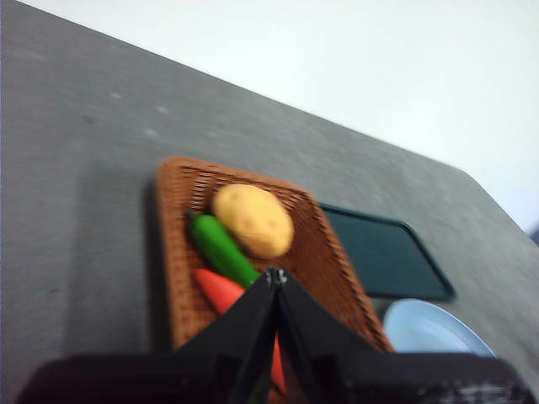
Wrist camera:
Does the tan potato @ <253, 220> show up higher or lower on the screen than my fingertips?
higher
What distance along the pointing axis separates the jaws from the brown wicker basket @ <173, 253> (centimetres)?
15.7
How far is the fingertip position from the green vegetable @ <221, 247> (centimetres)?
24.8
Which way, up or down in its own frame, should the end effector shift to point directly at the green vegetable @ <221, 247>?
down
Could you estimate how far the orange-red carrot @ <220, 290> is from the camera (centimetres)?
33.4
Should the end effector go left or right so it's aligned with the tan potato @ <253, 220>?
left
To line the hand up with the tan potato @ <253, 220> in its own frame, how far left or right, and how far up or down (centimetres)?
2.3 left; 8.1 down
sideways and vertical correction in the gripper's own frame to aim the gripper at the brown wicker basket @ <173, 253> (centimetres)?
8.0 left; 6.9 down
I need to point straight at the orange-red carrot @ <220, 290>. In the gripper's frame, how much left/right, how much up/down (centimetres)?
5.0 left; 11.8 down
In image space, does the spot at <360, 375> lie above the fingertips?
no
